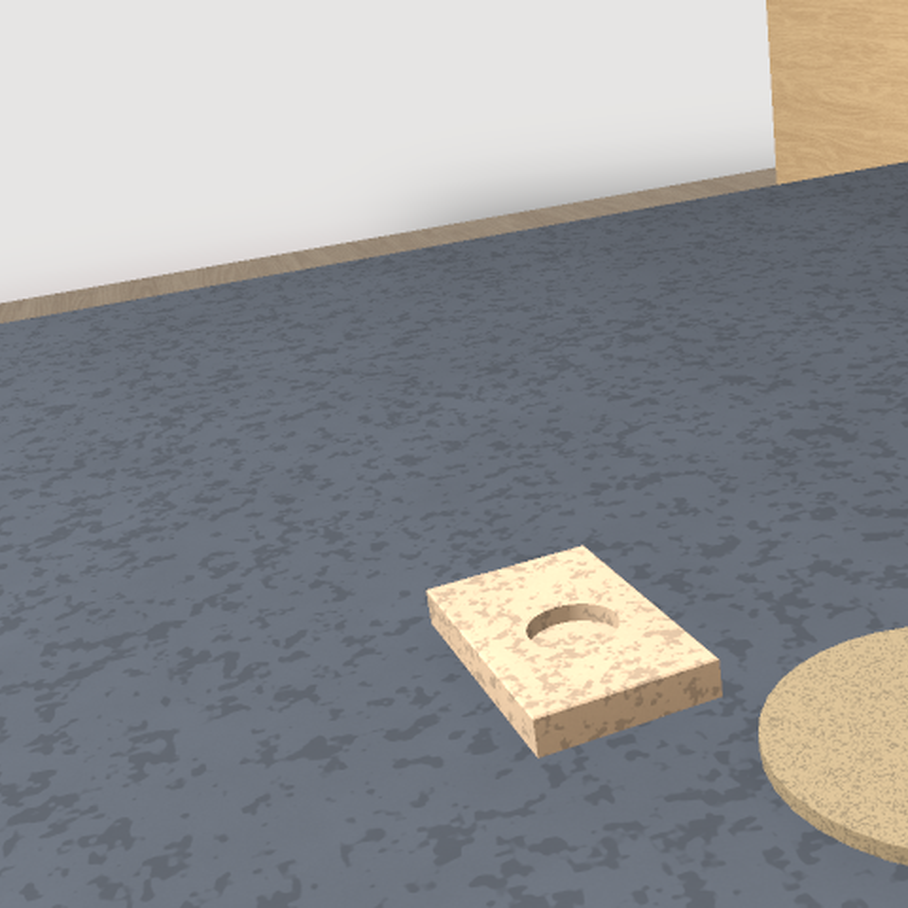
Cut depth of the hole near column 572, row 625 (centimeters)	0.5
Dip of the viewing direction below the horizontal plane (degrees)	20
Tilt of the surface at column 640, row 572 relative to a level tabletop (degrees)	0
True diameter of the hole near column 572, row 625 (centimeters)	2.4
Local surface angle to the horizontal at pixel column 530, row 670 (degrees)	0
